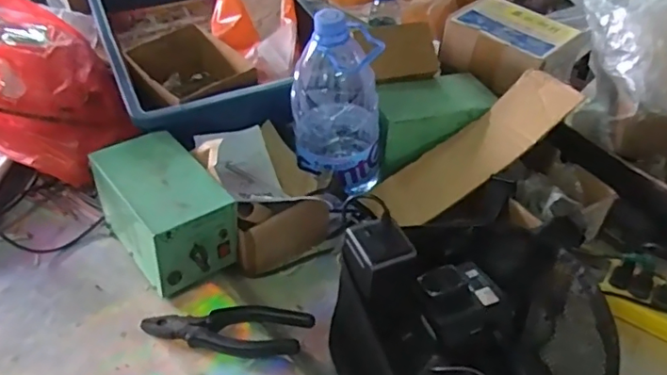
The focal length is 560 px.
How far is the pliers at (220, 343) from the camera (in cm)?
54.9
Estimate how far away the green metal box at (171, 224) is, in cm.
61.0
